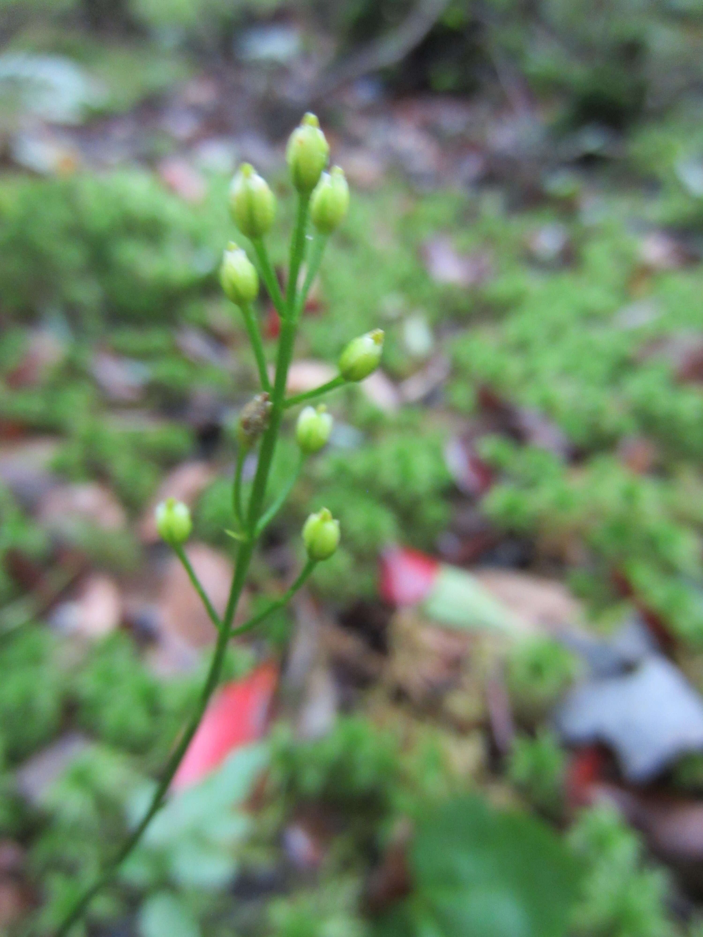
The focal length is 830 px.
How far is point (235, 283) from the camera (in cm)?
5.7
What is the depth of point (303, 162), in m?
0.054
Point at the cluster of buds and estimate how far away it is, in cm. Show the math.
Position in the image: (247, 290)
Edge pixels: (307, 113), (310, 556)
Size in the image = √((310 - 307)² + (556 - 113)²) = 443 px
Actual size ≈ 3.1 cm
Depth = focal length · actual size / size in the image = 830 · 3.1 / 443 = 5.8 cm
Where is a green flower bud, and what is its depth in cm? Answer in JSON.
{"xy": [307, 154], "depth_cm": 5.4}
